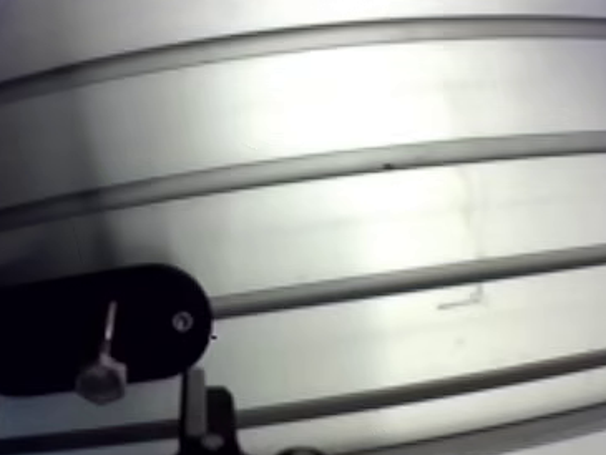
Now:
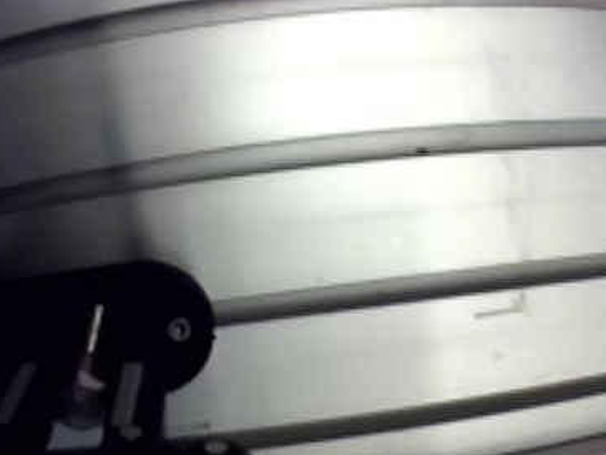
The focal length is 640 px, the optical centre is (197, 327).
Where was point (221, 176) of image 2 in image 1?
[216, 191]
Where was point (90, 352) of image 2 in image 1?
[108, 340]
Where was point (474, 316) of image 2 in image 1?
[436, 307]
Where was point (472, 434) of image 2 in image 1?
[440, 412]
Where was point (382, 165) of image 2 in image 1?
[353, 179]
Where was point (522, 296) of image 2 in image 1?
[479, 289]
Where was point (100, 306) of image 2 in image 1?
[114, 302]
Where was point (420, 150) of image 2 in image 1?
[386, 166]
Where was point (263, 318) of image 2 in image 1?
[253, 312]
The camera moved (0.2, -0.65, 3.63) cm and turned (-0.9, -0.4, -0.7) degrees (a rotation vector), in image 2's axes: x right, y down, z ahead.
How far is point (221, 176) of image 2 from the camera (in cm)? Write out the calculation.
In image 1: (216, 191)
Lens distortion: small
Without the rotation = (216, 191) rotated by (0.9, 0.4, 0.7) degrees = (222, 181)
Shift in y = 181 − 176 = 5 px, too small to triangulate
Depth ≈ 20.2 cm
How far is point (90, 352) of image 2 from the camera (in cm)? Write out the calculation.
In image 1: (108, 340)
Lens distortion: small
Without the rotation = (108, 340) rotated by (0.9, 0.4, 0.7) degrees = (112, 329)
Shift in y = 329 − 352 = -23 px
Pixels from centre = 329 − 327 = 2 px
Depth = (focal length × move down − pixels from centre × move ahead) ÷ shift = (640 × (-0.65) − 2 × 3.63) ÷ (-23) = (-416 − 7.26) ÷ (-23) = -423.26 ÷ (-23) = 18.4 cm
